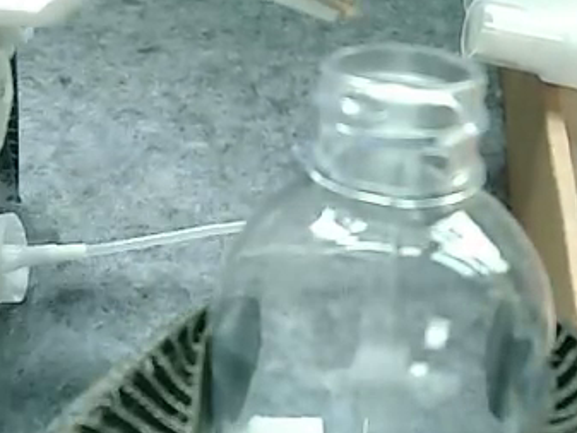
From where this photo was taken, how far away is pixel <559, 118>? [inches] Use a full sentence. Pixel <559, 118> lies at roughly 8.4 in from the camera.
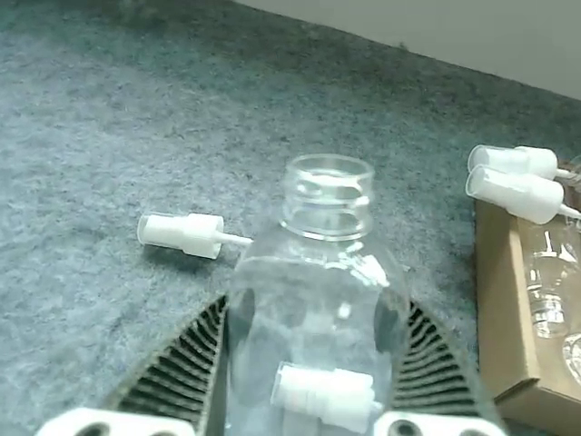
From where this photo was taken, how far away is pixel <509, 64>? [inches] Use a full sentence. Pixel <509, 64> lies at roughly 15.8 in from the camera.
